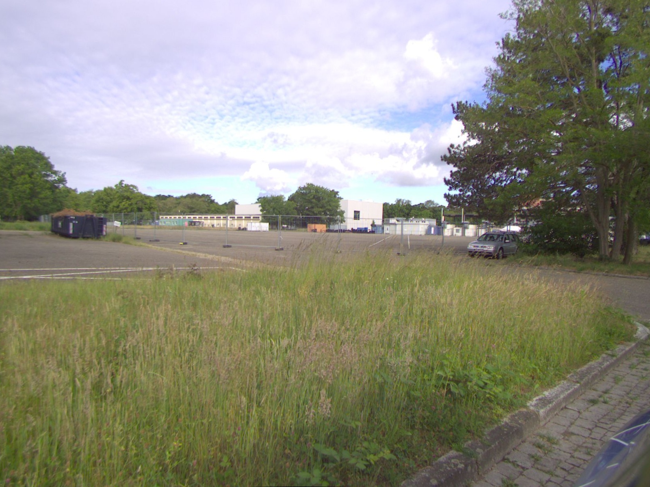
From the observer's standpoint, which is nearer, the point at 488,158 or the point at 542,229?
the point at 542,229

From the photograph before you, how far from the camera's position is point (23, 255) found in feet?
40.7

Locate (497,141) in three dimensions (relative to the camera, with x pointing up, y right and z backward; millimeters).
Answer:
(5420, 9389, -22724)

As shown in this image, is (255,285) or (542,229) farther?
(542,229)

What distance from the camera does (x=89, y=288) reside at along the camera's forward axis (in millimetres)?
5545

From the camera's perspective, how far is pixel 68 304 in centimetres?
482

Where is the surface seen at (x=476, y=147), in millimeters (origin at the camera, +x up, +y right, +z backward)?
(5246, 8499, -23290)

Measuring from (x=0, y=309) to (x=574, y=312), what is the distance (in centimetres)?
751

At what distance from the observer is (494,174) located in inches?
1198

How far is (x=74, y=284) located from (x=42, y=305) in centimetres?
145

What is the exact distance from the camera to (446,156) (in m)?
27.7

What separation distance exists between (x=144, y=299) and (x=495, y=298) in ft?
14.5

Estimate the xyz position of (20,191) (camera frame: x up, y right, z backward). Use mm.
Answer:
(7870, -47673, -60019)

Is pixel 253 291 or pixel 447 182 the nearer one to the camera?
pixel 253 291

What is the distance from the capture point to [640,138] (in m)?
15.4

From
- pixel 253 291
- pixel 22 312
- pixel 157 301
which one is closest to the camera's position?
pixel 22 312

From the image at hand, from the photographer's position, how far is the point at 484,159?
27231 mm

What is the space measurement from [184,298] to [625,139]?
57.1ft

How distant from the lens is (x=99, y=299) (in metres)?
4.93

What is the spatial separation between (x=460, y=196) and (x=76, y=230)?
26202 mm

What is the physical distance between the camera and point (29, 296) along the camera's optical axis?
4.82m

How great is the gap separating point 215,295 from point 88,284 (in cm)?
251

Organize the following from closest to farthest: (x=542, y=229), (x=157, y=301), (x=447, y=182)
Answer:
(x=157, y=301) → (x=542, y=229) → (x=447, y=182)
